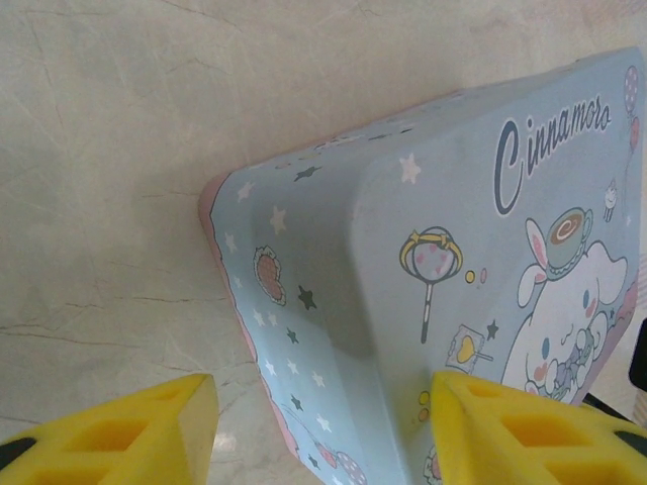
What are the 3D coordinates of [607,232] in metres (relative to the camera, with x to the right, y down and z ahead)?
(0.115, -0.004, 0.156)

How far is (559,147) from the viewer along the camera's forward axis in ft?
0.391

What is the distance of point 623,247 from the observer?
0.172 m

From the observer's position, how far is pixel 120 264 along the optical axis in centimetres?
11.6

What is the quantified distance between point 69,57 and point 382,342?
0.349 feet

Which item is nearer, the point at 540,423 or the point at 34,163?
the point at 540,423

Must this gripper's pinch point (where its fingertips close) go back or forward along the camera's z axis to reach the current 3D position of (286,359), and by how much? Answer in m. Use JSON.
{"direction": "forward", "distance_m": 0.023}

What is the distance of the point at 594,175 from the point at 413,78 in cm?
8.9

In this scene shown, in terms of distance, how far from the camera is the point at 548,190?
0.118 meters

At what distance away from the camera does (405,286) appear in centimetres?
8.2

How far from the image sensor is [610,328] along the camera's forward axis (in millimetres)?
176

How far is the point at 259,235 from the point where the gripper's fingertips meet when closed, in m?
0.041

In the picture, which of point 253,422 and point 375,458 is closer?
point 375,458

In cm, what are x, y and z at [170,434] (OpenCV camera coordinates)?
(-2.5, 3.2, 6.6)

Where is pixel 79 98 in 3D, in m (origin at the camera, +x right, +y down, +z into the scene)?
(-0.064, -0.039, 0.105)

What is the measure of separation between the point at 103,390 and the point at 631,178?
21.3 centimetres

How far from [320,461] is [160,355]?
0.062 metres

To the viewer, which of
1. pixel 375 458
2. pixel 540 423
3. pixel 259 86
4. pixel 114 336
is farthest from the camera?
pixel 259 86

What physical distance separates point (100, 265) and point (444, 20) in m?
0.192

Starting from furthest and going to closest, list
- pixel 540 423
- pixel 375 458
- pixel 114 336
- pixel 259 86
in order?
pixel 259 86
pixel 114 336
pixel 375 458
pixel 540 423

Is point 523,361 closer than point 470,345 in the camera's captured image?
No

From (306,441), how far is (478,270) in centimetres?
8.1

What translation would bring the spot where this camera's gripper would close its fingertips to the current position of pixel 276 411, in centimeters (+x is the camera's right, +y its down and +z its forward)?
(-1.6, 2.7, 5.4)

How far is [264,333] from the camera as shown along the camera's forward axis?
4.77 inches

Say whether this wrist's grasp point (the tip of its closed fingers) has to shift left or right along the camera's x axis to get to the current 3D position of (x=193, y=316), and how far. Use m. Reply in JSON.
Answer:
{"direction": "left", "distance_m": 0.042}

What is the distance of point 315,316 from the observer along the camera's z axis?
9.1 cm

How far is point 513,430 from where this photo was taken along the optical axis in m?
0.069
